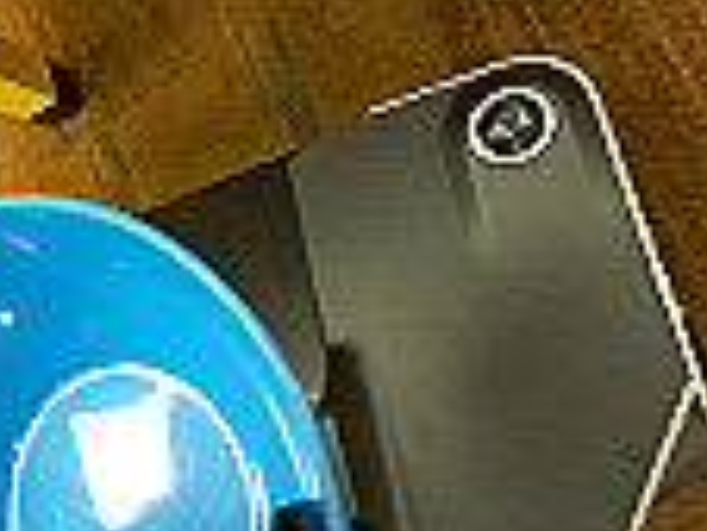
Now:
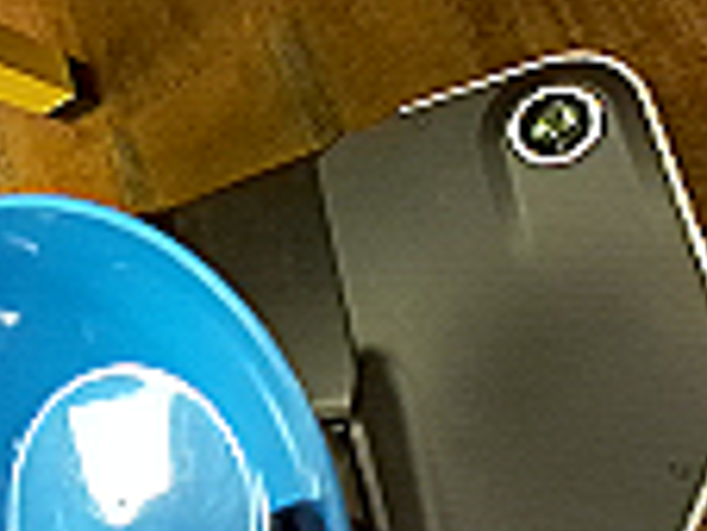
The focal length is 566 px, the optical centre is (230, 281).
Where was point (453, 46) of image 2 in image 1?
[425, 47]
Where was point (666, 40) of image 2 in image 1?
[627, 40]
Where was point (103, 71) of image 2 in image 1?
[84, 77]
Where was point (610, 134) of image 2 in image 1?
[562, 134]
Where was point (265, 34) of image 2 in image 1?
[243, 39]
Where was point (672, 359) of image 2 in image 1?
[624, 349]
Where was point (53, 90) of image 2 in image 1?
[35, 96]
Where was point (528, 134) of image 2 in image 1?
[485, 135]
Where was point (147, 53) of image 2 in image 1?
[128, 59]
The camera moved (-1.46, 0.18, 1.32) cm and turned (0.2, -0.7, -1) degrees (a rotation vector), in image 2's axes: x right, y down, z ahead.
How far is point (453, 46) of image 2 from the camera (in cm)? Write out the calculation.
Match in image 1: (425, 47)
Lens distortion: small
Without the rotation = (425, 47) rotated by (-0.2, 0.7, 1) degrees = (437, 52)
Disparity in x = 437 - 453 = -16 px
Pixels from centre = 437 - 230 = 207 px
Depth = (focal length * move right - pixels from centre * move ahead) / disparity = (566 * (-1.46) - 207 * 1.32) / (-16) = (-826.36 - 273.24) / (-16) = -1099.6 / (-16) = 68.7 cm
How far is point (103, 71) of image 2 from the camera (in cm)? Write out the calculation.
Match in image 1: (84, 77)
Lens distortion: small
Without the rotation = (84, 77) rotated by (-0.2, 0.7, 1) degrees = (95, 77)
Disparity in x = 95 - 103 = -8 px, too small to triangulate
Depth by eye ≈ 93.7 cm
